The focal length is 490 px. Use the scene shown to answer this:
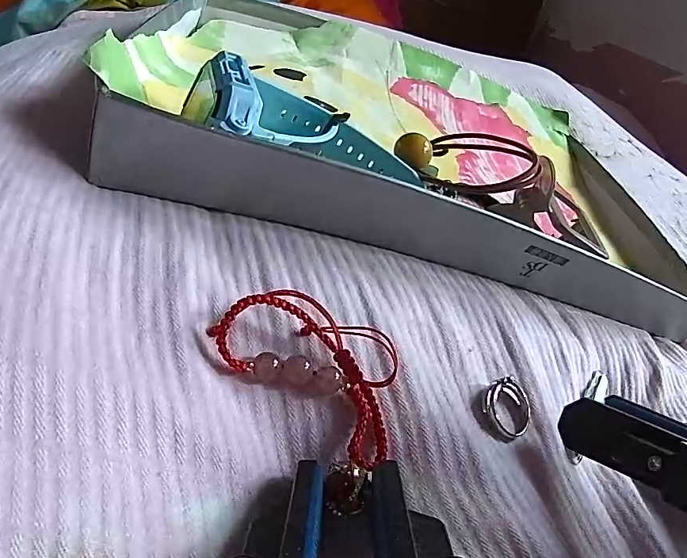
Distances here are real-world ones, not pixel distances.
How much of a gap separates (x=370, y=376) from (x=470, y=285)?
7.8 centimetres

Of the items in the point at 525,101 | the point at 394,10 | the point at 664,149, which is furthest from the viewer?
the point at 394,10

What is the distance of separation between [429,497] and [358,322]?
0.193 ft

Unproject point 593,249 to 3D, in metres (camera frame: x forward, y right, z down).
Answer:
(0.205, 0.116, -0.017)

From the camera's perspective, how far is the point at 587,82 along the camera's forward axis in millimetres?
1405

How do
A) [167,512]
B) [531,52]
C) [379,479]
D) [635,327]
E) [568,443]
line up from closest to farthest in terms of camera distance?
[167,512] → [379,479] → [568,443] → [635,327] → [531,52]

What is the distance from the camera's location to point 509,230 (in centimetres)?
18.1

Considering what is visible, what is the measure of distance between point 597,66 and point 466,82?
1.363 metres

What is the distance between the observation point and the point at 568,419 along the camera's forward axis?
0.137 metres

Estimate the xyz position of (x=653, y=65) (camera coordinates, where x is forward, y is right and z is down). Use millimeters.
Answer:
(1160, 926, -689)

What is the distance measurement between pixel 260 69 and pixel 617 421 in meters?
0.286

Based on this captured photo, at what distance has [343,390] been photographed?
4.97 inches

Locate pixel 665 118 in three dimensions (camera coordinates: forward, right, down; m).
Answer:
(1.108, 0.898, -0.491)

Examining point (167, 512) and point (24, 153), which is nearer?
point (167, 512)

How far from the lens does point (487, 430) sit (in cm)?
13.8

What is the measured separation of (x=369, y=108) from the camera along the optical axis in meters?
0.313

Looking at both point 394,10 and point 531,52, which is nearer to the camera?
point 394,10

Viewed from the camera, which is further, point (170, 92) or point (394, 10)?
point (394, 10)

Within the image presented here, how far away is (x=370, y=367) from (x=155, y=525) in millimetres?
76

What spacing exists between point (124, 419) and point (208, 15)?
33.1cm

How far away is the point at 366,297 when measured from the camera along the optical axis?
15.9 cm

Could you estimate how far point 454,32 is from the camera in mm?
1552

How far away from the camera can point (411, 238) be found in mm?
183
